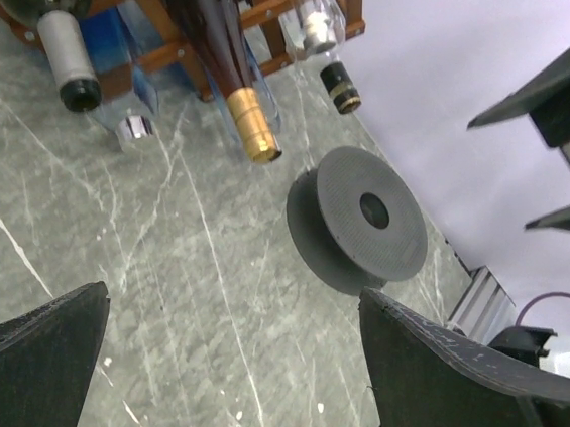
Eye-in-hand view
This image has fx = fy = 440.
Operator: Placing a thin print of this photo face up on a lightbox and looking down, which side would the rack at [175, 52] appear on: right or left?
Robot: left
Operator: If the image were rotated a full 360 degrees, which side would the rack at [175, 52] be on, right or left?
Robot: left
